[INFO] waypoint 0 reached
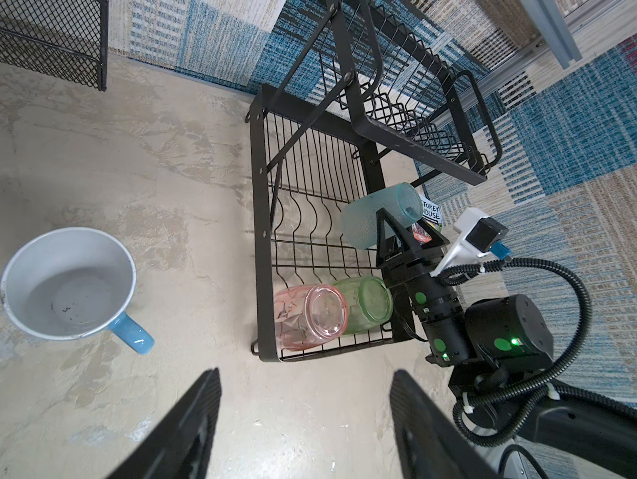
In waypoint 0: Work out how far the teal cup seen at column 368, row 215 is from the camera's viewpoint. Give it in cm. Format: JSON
{"estimate_cm": 43.2}

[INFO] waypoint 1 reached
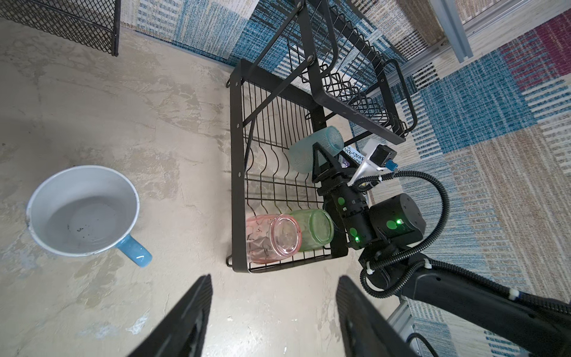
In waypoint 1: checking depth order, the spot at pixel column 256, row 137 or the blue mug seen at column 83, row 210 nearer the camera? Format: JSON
{"estimate": "blue mug seen at column 83, row 210"}

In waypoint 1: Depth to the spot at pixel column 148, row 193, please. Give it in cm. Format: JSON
{"estimate_cm": 32.0}

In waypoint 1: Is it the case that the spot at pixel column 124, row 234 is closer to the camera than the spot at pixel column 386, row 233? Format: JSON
{"estimate": true}

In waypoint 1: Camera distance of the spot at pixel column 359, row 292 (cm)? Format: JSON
{"estimate_cm": 7.8}

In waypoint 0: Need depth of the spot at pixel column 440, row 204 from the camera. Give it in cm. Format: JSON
{"estimate_cm": 83.8}

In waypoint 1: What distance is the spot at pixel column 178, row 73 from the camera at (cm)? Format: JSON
{"estimate_cm": 41.3}

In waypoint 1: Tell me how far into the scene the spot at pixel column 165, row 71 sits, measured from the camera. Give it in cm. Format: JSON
{"estimate_cm": 39.7}

